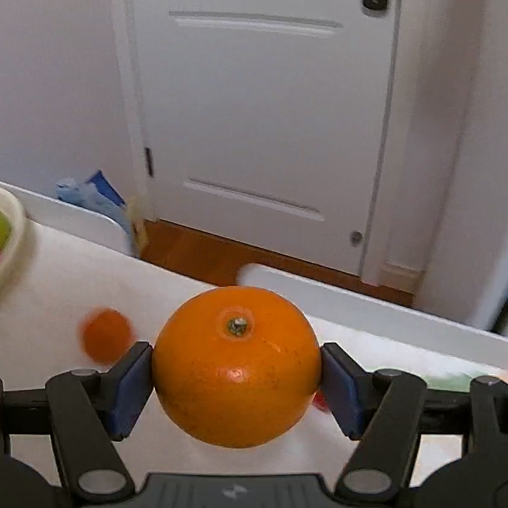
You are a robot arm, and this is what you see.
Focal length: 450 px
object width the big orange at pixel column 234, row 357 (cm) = 4.8
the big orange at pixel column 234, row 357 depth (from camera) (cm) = 11.8
